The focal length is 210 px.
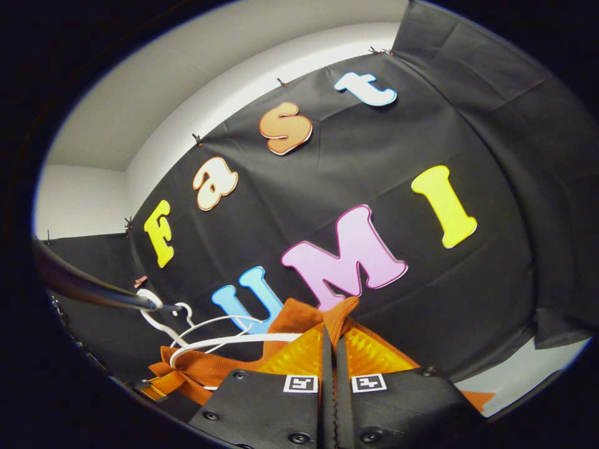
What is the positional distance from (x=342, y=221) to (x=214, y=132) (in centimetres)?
81.1

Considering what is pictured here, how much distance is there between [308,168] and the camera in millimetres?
680

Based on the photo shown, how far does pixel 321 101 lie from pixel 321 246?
67.6 centimetres

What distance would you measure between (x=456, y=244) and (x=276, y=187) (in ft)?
2.19

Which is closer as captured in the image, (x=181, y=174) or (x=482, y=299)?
(x=482, y=299)

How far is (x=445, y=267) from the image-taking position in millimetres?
509

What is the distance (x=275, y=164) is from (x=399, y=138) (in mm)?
470

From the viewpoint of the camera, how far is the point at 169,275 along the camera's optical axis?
0.86m

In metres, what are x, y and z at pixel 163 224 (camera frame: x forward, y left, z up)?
(0.888, 0.734, 0.004)

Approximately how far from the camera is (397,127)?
23.29 inches

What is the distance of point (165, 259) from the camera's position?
874 millimetres

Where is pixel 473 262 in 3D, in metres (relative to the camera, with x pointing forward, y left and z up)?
(0.477, -0.584, -0.146)

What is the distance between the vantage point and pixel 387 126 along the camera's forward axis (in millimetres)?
605

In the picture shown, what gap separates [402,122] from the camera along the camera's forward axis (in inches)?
23.06

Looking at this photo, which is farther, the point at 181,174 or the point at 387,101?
the point at 181,174

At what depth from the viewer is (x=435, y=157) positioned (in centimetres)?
53.9

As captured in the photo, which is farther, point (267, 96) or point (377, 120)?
point (267, 96)

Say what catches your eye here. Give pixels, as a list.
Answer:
- white hanger [223,340]
- orange garment [304,315]
- rail [92,290]
